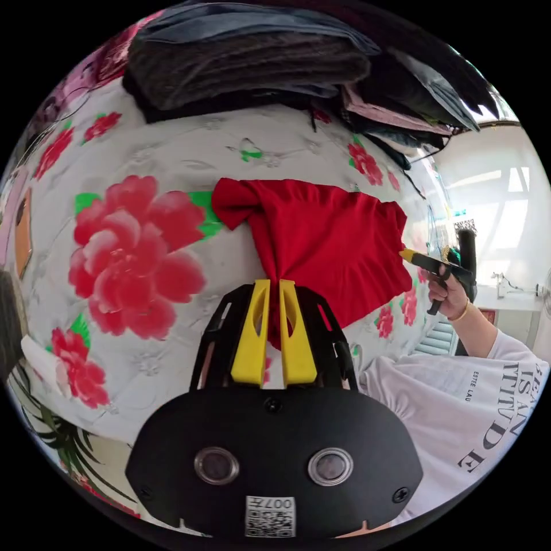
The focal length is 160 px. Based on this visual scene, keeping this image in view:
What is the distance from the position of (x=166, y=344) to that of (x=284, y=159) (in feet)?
1.060

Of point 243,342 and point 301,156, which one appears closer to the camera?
point 243,342

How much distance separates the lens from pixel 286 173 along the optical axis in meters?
0.228

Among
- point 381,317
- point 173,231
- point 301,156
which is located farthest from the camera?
point 381,317

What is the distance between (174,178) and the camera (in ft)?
0.523

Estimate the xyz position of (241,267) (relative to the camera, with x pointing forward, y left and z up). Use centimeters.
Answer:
(19.9, 4.4, 1.6)

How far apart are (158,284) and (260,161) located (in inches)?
8.91

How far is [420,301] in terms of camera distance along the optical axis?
445 millimetres

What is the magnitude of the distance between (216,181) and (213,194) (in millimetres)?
25

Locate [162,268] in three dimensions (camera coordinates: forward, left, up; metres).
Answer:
(0.160, 0.133, 0.013)

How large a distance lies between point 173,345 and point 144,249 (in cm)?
11.9

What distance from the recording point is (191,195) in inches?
6.72

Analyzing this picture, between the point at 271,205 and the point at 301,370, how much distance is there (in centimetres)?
18.0

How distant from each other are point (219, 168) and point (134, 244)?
0.490 feet

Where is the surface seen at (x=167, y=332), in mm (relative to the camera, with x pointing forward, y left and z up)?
(162, 131, -63)

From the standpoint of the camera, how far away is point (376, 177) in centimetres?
34.9

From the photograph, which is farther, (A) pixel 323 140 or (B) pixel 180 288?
(A) pixel 323 140

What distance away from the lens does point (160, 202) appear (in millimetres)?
155

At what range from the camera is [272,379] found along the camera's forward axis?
213 millimetres

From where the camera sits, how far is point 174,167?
158 mm

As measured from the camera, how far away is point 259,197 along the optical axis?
0.183m

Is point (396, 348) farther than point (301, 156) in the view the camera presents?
Yes

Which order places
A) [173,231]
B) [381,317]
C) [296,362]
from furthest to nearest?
[381,317], [173,231], [296,362]
